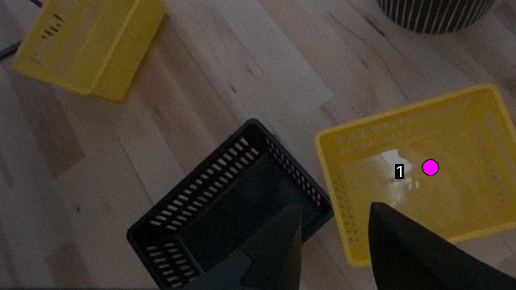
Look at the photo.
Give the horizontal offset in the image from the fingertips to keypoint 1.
right by 10.8 centimetres
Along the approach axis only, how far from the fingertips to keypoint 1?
21.5 centimetres
